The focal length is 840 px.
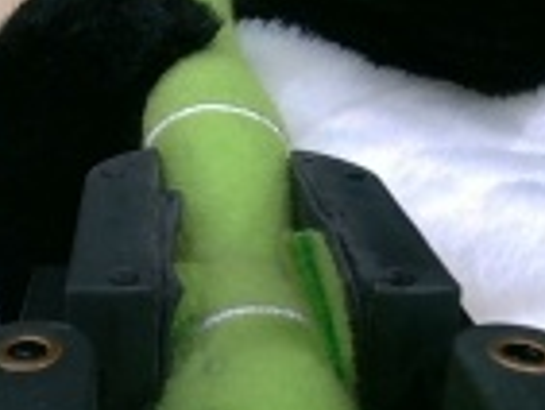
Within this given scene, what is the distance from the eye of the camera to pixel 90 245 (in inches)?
3.32

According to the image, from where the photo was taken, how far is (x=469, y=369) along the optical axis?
0.074m

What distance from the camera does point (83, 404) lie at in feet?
0.214

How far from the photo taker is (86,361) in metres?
0.071

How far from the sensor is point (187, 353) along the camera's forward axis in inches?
3.21

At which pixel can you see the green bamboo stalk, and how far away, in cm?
[245,357], 7.9 cm

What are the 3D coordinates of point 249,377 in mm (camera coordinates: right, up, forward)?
(-2, -16, 77)

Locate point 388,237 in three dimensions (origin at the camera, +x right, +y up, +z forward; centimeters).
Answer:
(1.2, -0.3, 9.1)

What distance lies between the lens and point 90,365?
0.231 feet

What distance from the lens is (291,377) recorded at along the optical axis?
0.078 meters

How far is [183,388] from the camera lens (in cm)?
7.8
